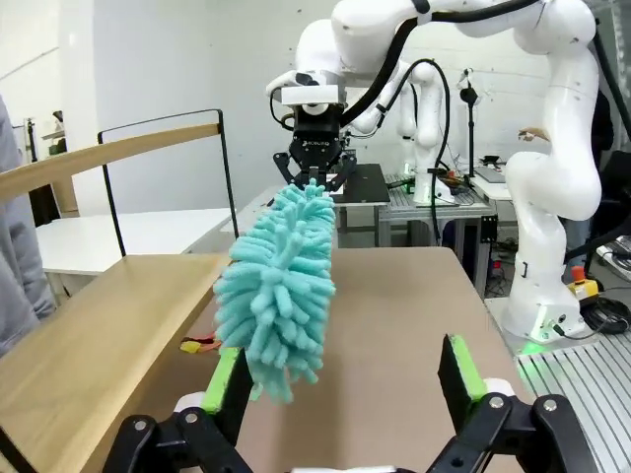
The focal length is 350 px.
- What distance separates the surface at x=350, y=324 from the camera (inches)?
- Approx. 22.9 in
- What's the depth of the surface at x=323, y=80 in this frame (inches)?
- Approx. 19.3 in
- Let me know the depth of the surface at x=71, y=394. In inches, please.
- Approx. 8.7 in
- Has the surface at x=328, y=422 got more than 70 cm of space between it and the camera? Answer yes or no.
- No
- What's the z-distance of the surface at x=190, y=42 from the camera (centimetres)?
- Approx. 234.1 cm
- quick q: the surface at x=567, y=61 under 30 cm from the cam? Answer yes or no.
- No
